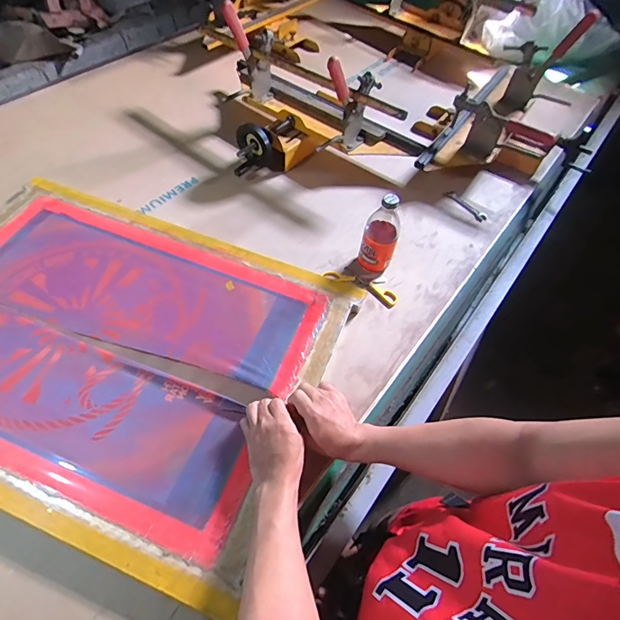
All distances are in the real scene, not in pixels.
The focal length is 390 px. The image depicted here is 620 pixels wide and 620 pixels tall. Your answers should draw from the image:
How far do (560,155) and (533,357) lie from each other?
112.0 centimetres

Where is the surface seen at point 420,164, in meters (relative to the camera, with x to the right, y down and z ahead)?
(0.254, -0.334, 0.892)

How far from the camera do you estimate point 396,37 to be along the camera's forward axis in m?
1.293

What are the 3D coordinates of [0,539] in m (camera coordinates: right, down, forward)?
(-0.401, 0.296, 0.504)

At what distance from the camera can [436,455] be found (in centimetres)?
49.6

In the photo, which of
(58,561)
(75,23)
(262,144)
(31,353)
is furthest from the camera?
(75,23)

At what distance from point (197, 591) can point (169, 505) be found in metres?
0.107

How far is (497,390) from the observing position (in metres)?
1.727

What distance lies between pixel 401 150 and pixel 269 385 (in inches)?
25.58

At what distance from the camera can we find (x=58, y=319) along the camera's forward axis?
66.3 cm

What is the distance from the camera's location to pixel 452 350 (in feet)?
2.501

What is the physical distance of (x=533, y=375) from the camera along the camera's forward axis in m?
1.838

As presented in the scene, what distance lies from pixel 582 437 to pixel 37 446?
2.199ft

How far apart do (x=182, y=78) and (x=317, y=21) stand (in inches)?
23.87

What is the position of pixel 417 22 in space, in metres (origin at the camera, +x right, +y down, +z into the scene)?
(0.356, -0.955, 1.295)

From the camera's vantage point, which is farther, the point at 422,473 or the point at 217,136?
the point at 217,136

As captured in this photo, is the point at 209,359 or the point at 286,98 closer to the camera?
the point at 209,359

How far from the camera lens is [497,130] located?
901 millimetres

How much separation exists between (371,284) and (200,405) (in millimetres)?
394

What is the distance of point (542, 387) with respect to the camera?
71.52 inches

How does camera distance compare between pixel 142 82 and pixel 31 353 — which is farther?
pixel 142 82

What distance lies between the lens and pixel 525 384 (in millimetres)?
1843

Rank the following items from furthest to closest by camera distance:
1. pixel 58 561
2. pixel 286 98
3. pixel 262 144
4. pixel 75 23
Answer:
pixel 75 23, pixel 286 98, pixel 262 144, pixel 58 561
